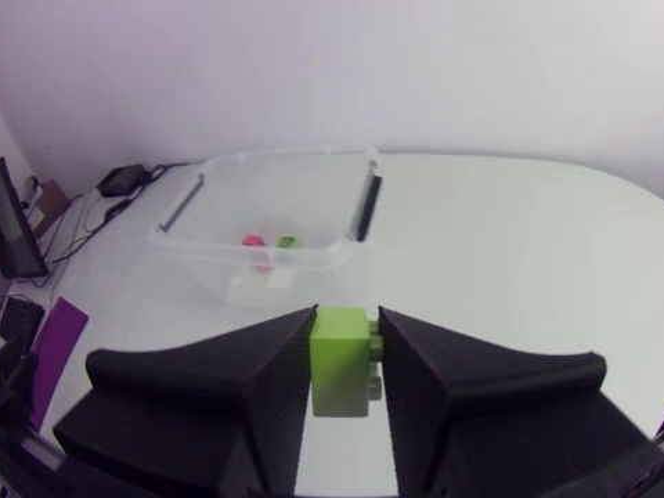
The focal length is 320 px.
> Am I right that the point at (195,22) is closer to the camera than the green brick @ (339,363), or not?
no
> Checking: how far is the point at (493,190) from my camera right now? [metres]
0.523 m
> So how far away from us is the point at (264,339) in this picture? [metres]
0.067 m
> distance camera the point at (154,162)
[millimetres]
973 mm
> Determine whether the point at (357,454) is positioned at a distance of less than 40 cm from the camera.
yes
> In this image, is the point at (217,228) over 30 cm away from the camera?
yes
